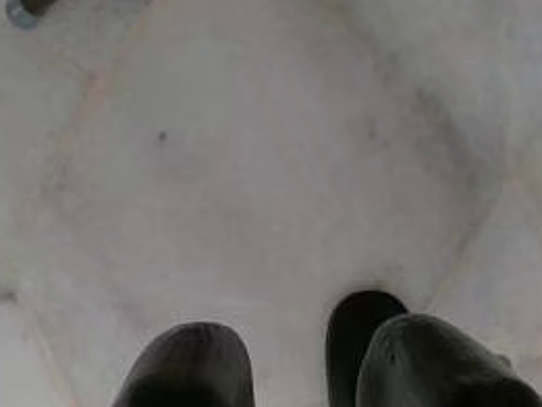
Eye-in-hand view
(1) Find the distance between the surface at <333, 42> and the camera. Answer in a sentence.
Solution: The depth is 678 mm.
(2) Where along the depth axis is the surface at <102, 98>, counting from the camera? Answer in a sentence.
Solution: Its depth is about 684 mm.
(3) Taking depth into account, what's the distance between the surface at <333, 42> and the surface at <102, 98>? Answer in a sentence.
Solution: The distance is about 188 mm.
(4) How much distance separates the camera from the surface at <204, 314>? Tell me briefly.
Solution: About 656 mm from the camera.
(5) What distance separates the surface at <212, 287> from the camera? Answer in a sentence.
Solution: That's 659 mm.
